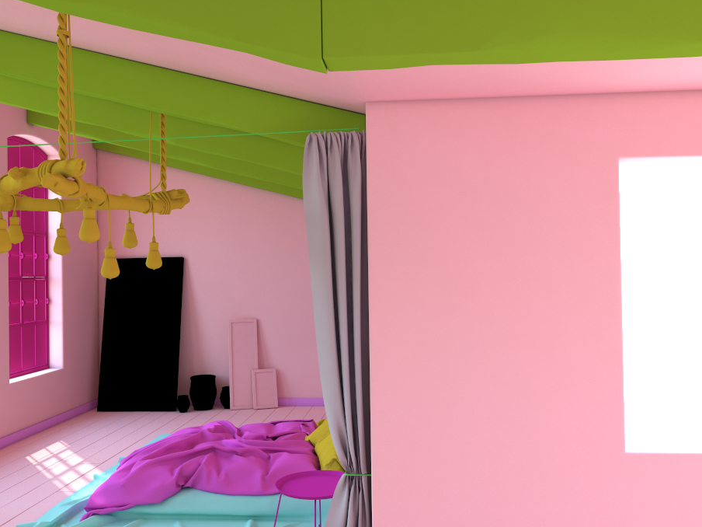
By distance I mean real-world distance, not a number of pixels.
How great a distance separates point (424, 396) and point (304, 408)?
20.3 feet

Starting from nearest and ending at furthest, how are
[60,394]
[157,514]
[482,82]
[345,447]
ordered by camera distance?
1. [482,82]
2. [345,447]
3. [157,514]
4. [60,394]

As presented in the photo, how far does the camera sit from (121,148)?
1023cm

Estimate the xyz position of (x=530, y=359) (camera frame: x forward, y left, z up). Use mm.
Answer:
(3868, -1013, -540)

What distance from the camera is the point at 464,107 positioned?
3915 millimetres

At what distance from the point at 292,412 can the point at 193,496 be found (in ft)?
13.5

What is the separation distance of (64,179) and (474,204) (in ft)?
7.05

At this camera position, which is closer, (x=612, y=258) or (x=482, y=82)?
(x=482, y=82)

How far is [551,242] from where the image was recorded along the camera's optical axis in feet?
12.7

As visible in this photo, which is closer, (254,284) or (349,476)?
(349,476)

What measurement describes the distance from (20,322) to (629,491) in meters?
7.55

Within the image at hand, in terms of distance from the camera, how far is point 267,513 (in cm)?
543

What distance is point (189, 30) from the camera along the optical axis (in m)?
2.33

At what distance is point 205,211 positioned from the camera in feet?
33.6

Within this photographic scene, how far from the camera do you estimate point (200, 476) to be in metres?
5.63

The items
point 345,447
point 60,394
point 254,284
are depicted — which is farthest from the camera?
point 254,284

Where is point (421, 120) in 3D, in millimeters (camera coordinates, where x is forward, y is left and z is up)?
(3938, -403, 821)

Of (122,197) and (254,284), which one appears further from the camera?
(254,284)

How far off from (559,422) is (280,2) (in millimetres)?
2734

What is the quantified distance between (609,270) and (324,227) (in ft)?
5.36

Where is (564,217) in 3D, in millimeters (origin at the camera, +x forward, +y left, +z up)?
(3857, -1199, 260)

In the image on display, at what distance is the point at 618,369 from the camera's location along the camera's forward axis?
382 cm

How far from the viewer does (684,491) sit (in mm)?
3783
